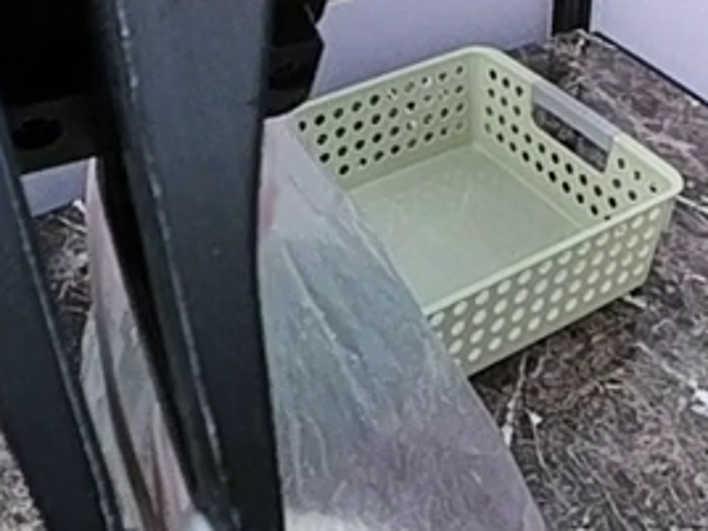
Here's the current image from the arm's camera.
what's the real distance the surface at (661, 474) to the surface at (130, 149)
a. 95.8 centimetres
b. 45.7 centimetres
b. 45.7 centimetres
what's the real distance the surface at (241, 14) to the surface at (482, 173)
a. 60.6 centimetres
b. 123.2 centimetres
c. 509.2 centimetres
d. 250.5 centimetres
a. 60.6 centimetres
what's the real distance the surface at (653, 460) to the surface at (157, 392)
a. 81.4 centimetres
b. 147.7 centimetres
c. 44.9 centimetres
c. 44.9 centimetres
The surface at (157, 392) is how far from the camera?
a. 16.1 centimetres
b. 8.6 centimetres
b. 8.6 centimetres
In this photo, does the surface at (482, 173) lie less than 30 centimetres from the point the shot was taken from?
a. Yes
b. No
b. No
